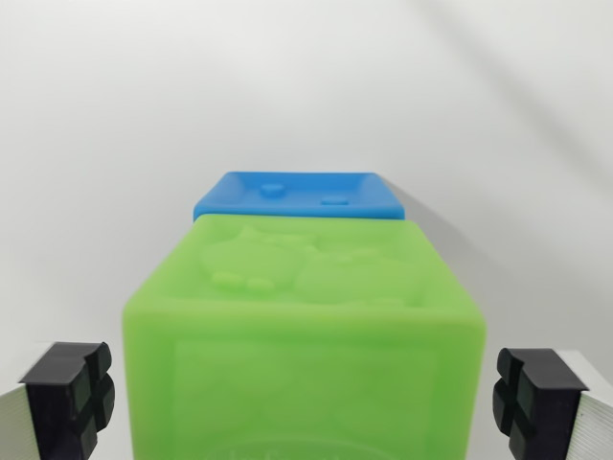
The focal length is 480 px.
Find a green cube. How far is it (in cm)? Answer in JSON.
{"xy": [288, 337], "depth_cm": 7.1}
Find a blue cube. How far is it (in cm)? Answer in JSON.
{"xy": [264, 194], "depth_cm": 13.9}
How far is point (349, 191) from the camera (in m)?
0.147
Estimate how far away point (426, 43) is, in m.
0.158
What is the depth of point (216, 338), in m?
0.070
